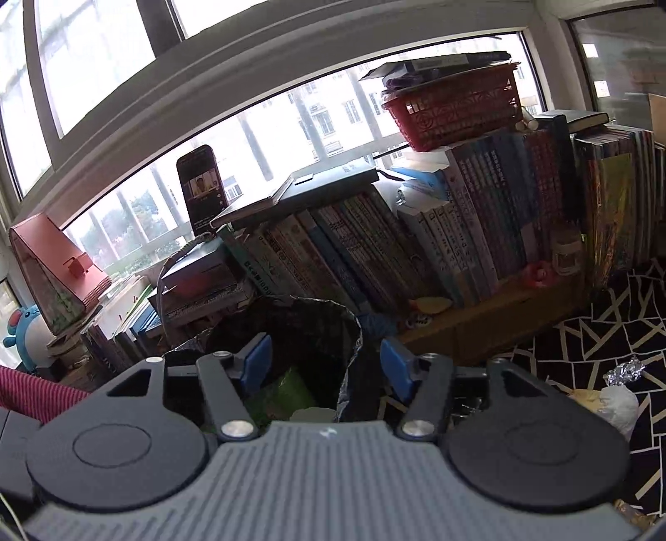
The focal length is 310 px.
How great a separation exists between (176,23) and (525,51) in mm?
680

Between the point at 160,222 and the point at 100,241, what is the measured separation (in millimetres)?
207

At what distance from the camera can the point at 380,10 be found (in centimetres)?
37.5

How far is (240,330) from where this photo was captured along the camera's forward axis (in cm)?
34.6

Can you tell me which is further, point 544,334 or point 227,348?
point 544,334

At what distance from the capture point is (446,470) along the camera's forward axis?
0.041 metres

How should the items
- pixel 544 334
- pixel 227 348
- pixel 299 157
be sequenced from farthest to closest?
pixel 299 157, pixel 544 334, pixel 227 348

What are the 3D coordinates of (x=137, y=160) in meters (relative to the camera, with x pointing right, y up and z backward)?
(-0.357, 0.197, -0.471)

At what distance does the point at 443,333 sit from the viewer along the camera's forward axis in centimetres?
41.9

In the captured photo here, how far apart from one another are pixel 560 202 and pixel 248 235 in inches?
18.70

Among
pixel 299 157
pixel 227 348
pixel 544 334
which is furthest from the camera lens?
pixel 299 157

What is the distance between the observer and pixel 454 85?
336mm

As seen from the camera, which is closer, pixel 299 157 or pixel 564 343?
pixel 564 343

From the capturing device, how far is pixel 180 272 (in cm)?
39.6

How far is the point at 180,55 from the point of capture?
1.239ft

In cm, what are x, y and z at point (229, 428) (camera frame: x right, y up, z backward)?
(-2.1, -3.3, -5.5)

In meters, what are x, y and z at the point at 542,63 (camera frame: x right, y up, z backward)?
(0.431, 0.415, -0.416)

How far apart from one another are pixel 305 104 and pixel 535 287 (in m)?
0.519

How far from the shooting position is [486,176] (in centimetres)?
37.1

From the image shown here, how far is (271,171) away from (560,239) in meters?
0.535

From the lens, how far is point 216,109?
44.8cm

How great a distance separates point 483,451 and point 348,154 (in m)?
0.607

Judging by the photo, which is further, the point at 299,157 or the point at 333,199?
the point at 299,157
